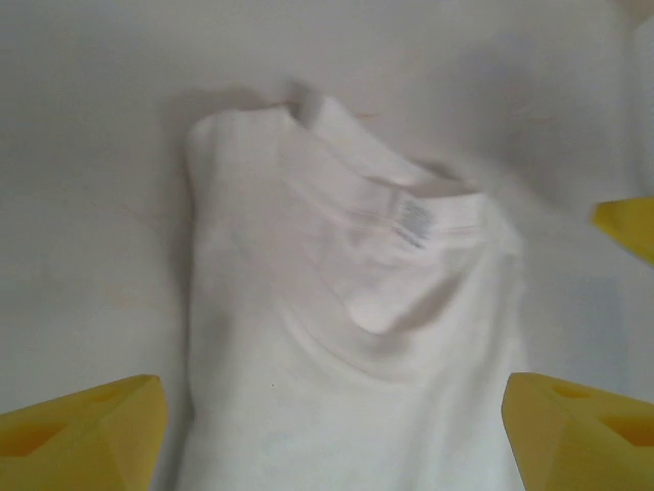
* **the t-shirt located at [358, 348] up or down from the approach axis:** down
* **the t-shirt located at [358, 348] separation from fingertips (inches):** 4.5
